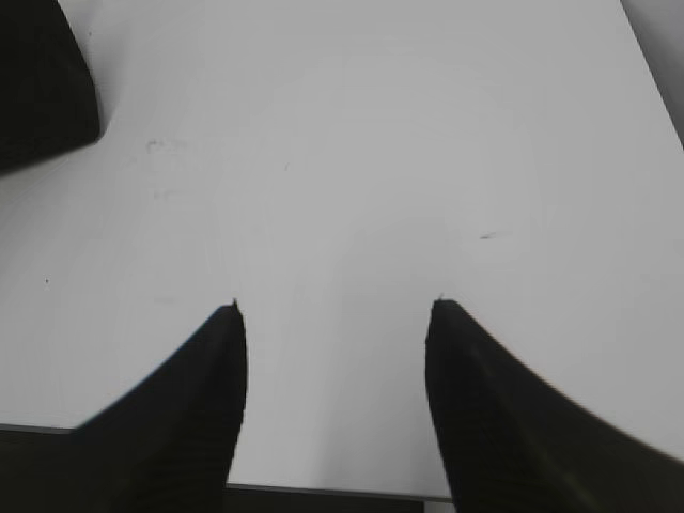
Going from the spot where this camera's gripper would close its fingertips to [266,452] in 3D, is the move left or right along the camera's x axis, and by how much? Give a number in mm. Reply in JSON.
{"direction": "left", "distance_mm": 45}

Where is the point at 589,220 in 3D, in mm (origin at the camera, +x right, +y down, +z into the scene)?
(191, -13, 411)

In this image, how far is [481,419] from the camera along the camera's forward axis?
86 millimetres

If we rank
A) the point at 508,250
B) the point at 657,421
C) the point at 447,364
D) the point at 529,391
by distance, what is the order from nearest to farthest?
the point at 529,391 < the point at 447,364 < the point at 657,421 < the point at 508,250

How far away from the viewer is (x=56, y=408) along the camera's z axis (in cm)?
32.4

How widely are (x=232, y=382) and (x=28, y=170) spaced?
41.5 cm

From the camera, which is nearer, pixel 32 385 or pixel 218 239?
pixel 32 385

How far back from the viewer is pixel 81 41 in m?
0.533

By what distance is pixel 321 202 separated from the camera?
0.419 m

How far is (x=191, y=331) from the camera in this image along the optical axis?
0.354m

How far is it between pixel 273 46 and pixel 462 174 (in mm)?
240

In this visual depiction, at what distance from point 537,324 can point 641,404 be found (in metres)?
0.076

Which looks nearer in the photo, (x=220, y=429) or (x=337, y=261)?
(x=220, y=429)

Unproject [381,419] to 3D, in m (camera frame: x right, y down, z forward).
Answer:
(0.022, 0.112, 0.323)

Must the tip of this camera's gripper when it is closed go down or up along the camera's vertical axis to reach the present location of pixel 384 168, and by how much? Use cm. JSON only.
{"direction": "up", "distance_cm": 8.3}

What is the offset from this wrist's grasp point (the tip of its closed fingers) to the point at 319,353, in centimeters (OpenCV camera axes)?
(-1.6, 5.1, 22.5)

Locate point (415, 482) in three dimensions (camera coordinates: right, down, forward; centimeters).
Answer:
(4.1, 14.1, 30.3)

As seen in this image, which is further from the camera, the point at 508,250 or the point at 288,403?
the point at 508,250

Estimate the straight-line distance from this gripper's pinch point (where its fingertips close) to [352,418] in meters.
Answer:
0.219

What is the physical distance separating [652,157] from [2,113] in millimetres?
525

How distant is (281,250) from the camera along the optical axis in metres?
0.392

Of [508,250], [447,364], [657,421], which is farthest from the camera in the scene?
[508,250]

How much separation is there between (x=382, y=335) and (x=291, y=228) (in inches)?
4.36

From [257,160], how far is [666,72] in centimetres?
42.6

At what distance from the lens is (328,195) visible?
0.423m

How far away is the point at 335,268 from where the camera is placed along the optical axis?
38.3 cm

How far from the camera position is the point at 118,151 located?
0.448m
